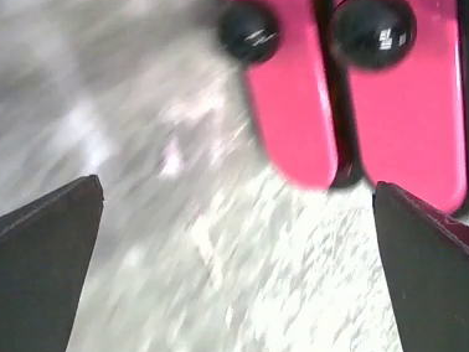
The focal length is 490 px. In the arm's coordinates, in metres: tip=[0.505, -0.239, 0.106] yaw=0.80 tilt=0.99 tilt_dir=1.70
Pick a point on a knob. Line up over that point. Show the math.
Knob: at (372, 30)
Spot straight below the gripper: (106, 148)
Error right in the picture: about 0.054 m
Error up in the picture: about 0.050 m
Picture right, in the arm's axes = (cos(yaw), sin(yaw)) = (cos(0.80), sin(0.80)) = (0.697, 0.717)
Picture up, in the arm's axes = (-sin(yaw), cos(yaw)) = (-0.717, 0.697)
Move = error right * picture right + error up * picture up = 0.054 * (0.697, 0.717) + 0.050 * (-0.717, 0.697) = (0.002, 0.074) m
New position = tip + move = (0.505, -0.239) + (0.002, 0.074) = (0.507, -0.165) m
Distance to move = sqrt(0.002^2 + 0.074^2) = 0.074 m
Lined up before moving (within 0.02 m)? 0.074 >= 0.02, so no
